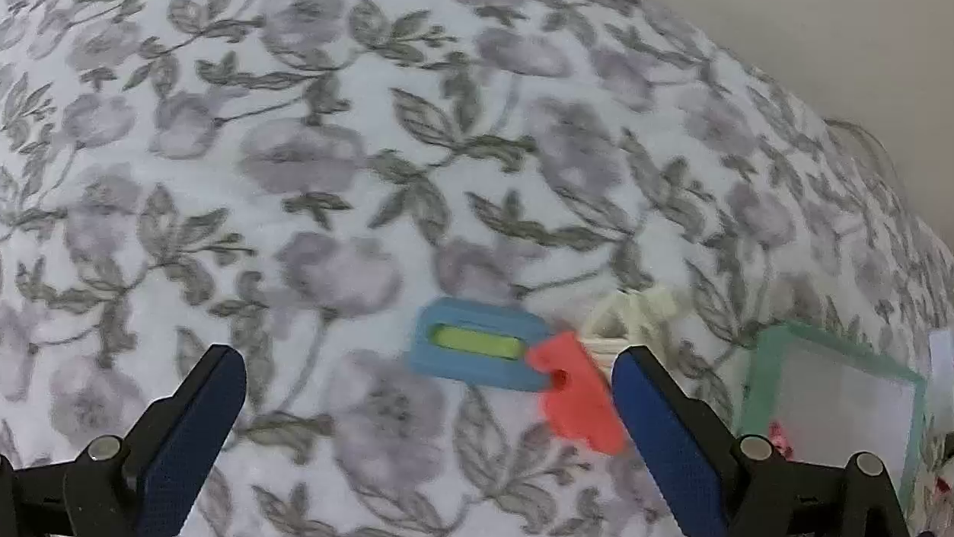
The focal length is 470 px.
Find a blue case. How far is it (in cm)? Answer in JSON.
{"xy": [429, 358], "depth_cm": 21.4}
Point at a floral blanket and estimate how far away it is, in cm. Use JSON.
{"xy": [260, 110], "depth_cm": 27.5}
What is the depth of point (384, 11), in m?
0.313
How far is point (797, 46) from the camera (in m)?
0.315
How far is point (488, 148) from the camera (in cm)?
27.6
